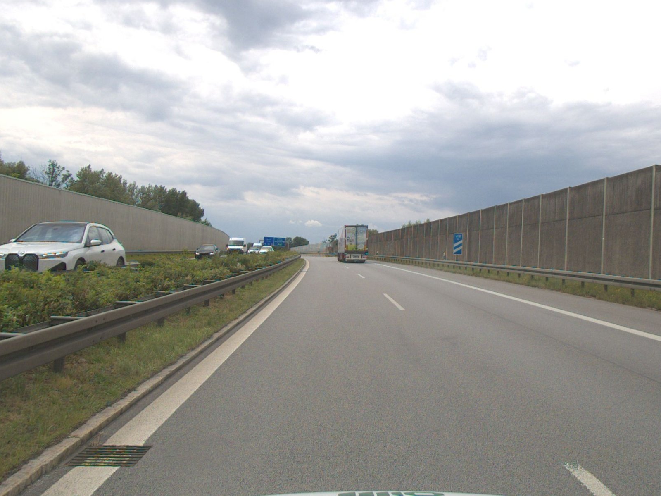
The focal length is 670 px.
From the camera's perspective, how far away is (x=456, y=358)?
30.2 ft

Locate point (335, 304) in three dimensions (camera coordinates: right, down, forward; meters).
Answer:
(0.15, 1.48, 18.31)

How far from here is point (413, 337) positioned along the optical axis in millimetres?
11500

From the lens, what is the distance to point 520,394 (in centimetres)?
695

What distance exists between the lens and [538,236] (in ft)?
113

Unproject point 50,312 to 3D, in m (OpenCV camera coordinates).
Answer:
(-3.00, 0.66, 7.28)

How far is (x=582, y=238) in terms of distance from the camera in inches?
1114

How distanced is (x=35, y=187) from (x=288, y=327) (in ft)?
103

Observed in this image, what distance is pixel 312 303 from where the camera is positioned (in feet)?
60.9

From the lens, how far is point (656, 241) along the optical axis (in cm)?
2184

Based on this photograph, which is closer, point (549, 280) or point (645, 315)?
point (645, 315)

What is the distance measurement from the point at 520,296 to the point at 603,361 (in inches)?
481

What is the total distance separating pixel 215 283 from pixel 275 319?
1665mm

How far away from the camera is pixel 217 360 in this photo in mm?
9151

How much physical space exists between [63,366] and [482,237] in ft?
137

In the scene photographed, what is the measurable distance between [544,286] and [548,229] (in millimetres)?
6539

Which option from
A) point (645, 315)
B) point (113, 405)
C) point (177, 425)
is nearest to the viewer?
point (177, 425)

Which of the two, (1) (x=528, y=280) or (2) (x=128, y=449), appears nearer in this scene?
(2) (x=128, y=449)

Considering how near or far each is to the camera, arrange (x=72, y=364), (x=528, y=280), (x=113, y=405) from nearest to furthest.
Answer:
(x=113, y=405) < (x=72, y=364) < (x=528, y=280)

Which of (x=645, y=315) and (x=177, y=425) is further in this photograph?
(x=645, y=315)

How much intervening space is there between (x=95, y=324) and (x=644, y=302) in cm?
1614

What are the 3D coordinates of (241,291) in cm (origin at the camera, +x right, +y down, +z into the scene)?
(-263, 124, 1994)

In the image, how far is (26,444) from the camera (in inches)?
187
